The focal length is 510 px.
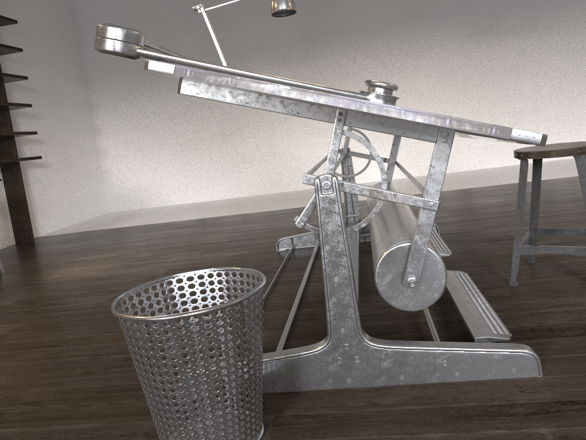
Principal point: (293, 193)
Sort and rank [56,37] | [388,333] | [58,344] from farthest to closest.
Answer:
1. [56,37]
2. [58,344]
3. [388,333]

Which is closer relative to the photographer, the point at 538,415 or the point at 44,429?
the point at 538,415

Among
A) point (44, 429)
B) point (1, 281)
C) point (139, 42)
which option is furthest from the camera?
point (1, 281)

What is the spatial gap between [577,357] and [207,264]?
2.08m

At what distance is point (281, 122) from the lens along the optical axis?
6363 mm

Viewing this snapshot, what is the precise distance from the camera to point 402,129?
133 cm

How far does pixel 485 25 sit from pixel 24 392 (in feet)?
19.3

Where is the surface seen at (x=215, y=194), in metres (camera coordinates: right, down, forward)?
(-1.01, 0.01, 6.60)

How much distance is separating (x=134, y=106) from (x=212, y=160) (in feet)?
4.07

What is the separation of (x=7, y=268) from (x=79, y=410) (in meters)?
2.75

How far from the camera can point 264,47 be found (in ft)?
20.6

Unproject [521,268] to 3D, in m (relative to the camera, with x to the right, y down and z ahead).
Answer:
(0.98, 0.32, 2.19)

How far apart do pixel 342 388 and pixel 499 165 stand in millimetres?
5337

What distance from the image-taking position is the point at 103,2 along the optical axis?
254 inches

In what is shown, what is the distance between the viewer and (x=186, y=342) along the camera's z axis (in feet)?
3.37

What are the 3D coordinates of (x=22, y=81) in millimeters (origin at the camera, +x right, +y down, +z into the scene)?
(-2869, -1183, 5366)

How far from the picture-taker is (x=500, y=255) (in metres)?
2.42

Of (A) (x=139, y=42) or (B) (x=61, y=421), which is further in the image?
(B) (x=61, y=421)

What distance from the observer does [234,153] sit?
649 cm

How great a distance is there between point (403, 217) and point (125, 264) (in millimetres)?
2200

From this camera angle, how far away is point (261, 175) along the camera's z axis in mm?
6483

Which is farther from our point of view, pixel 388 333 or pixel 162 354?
pixel 388 333

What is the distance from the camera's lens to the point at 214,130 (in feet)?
21.3
